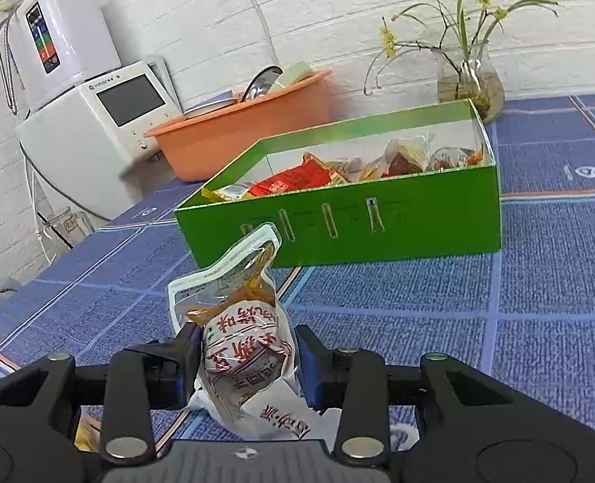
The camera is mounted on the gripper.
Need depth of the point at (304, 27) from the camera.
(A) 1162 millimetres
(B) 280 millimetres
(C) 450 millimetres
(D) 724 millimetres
D
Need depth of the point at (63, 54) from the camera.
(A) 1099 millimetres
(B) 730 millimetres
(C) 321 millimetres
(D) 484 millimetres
B
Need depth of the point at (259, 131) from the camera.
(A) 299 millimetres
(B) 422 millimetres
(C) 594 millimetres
C
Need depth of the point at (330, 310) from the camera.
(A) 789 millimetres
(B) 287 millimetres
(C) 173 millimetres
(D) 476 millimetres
B
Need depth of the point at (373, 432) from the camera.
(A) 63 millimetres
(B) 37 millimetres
A
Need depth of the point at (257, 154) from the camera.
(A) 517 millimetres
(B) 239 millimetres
A
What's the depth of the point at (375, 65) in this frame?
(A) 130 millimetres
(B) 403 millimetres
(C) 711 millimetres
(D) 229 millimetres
C
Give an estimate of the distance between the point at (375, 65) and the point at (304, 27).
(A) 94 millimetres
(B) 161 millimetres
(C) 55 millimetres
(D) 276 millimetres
B
